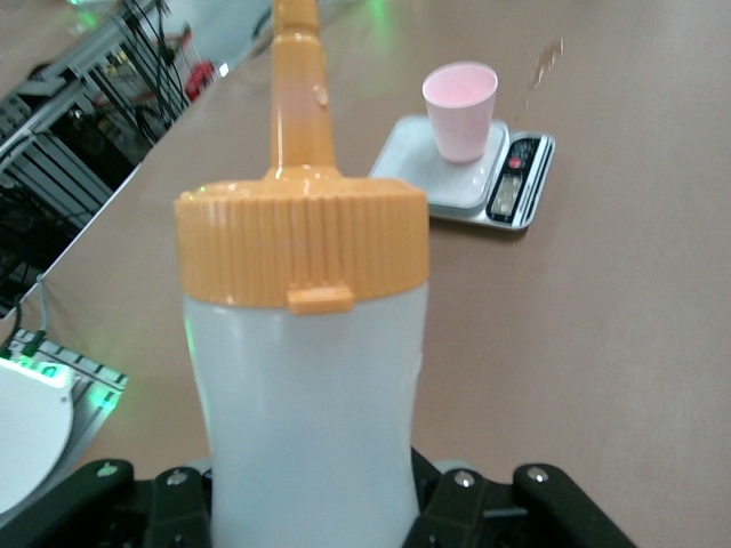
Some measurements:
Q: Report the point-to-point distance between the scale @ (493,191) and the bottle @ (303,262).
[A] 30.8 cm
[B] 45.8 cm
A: B
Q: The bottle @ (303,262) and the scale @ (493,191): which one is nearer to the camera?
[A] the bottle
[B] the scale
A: A
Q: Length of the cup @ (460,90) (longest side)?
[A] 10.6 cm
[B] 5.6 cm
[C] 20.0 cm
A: A
